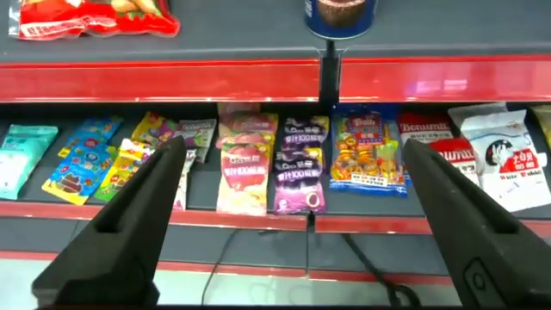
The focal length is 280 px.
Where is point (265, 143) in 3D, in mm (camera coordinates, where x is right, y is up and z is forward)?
(-20, 42, 643)

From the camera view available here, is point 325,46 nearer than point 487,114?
Yes

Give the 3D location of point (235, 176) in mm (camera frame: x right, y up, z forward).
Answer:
(-85, -31, 615)

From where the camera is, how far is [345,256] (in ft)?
3.000

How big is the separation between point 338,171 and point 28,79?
507 mm

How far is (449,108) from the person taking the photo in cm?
67.8

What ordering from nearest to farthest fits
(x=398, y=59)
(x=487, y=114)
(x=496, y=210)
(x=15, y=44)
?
(x=496, y=210), (x=398, y=59), (x=15, y=44), (x=487, y=114)

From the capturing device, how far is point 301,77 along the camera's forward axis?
10.05 inches

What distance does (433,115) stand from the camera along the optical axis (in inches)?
26.63

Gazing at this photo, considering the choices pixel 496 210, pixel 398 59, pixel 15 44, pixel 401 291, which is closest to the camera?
pixel 496 210

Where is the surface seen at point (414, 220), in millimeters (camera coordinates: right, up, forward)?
(286, -118, 575)

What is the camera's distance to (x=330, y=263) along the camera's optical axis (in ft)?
2.985

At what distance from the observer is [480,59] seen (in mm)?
234

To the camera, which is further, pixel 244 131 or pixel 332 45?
pixel 244 131

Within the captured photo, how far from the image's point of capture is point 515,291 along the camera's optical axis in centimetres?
6.7

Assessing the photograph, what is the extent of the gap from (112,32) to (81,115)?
593mm

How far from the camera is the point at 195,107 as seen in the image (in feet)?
2.454

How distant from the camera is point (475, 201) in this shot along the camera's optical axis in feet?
0.296

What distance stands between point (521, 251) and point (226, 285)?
1.007m

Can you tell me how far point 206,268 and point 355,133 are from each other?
0.653 m

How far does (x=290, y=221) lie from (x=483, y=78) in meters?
0.431

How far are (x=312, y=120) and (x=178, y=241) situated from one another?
621 mm

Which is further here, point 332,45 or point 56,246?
point 56,246
